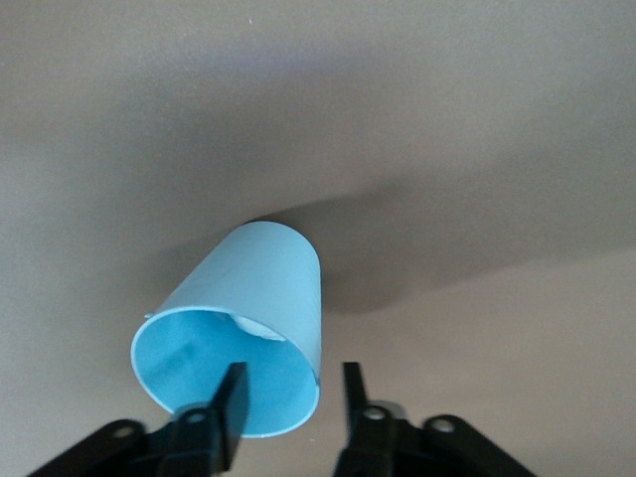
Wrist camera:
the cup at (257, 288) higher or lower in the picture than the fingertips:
higher
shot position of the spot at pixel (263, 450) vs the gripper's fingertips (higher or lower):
lower
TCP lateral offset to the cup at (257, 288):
left by 0.5 inches
